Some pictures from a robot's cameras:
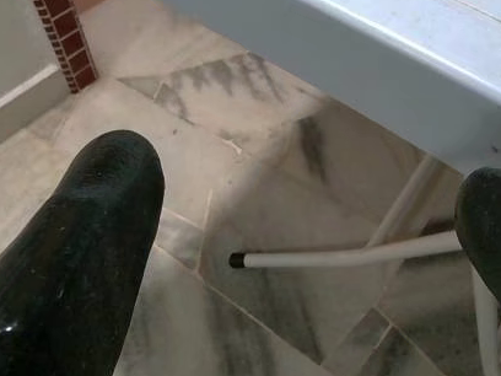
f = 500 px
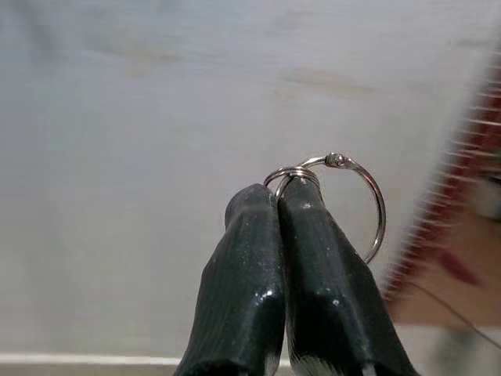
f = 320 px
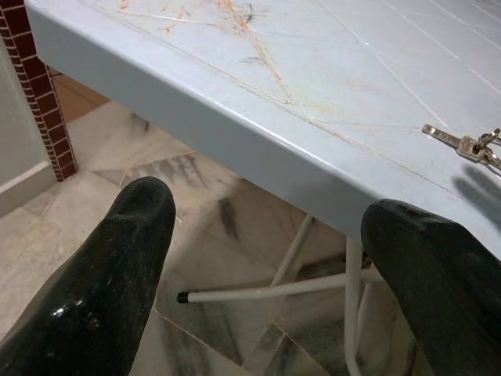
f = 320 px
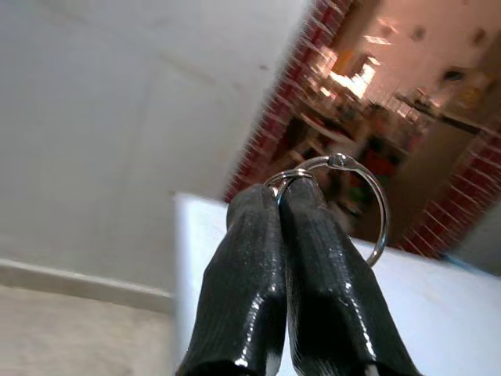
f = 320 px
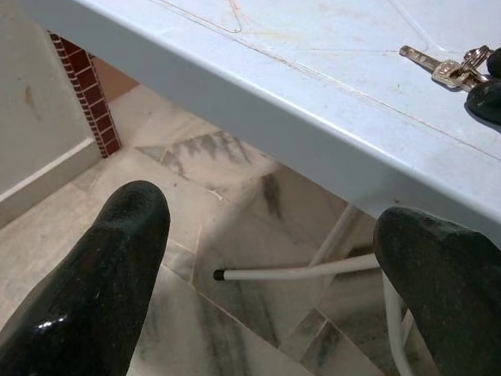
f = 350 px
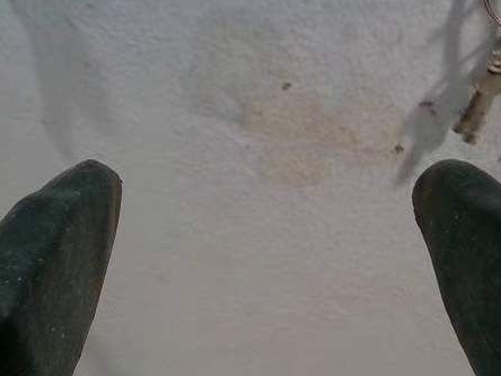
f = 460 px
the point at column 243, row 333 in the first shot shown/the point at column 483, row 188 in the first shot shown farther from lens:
the point at column 243, row 333 in the first shot shown
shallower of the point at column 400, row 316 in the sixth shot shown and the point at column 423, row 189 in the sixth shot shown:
the point at column 423, row 189 in the sixth shot shown
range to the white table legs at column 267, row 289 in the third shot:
768mm
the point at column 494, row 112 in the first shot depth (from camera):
150mm
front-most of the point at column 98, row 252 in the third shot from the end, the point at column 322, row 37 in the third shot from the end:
the point at column 322, row 37 in the third shot from the end
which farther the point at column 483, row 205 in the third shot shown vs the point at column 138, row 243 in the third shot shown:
the point at column 483, row 205 in the third shot shown
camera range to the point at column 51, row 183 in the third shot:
922mm
